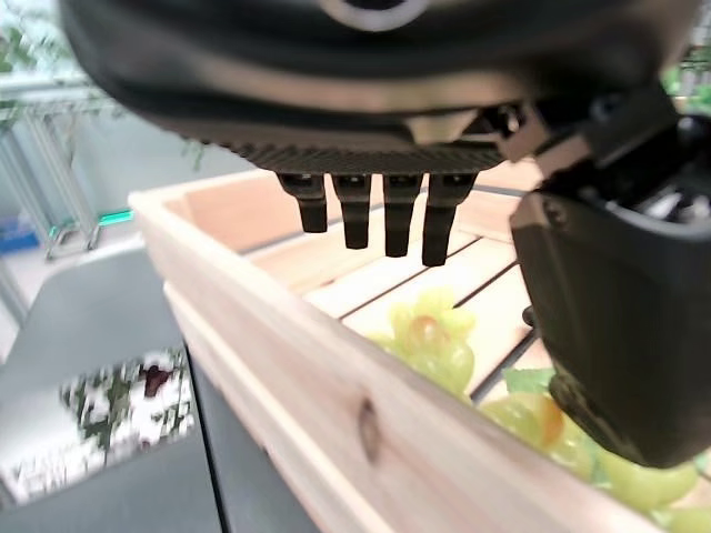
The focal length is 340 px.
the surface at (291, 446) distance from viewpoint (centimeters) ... 13.1
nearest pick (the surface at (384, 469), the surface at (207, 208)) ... surface at (384, 469)
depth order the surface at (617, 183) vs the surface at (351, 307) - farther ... surface at (351, 307)
